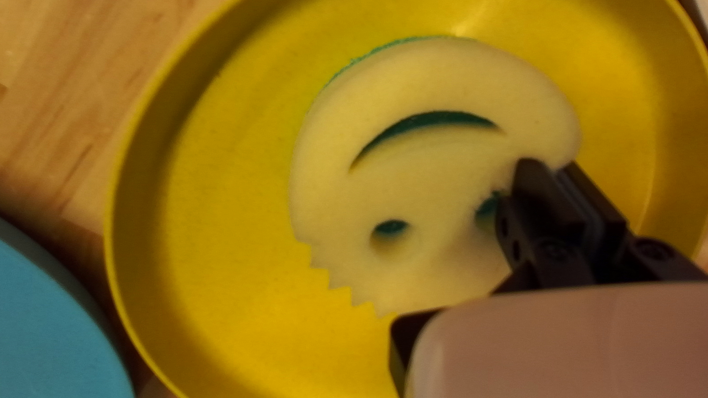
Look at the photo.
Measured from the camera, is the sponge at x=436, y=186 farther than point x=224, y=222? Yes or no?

no

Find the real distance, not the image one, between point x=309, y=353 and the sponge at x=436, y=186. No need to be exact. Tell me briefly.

Looks like 122 millimetres.

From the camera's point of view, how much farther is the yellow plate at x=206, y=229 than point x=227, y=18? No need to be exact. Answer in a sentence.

It's 50 millimetres farther away.

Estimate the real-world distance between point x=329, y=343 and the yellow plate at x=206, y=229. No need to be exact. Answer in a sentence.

They're about 85 millimetres apart.

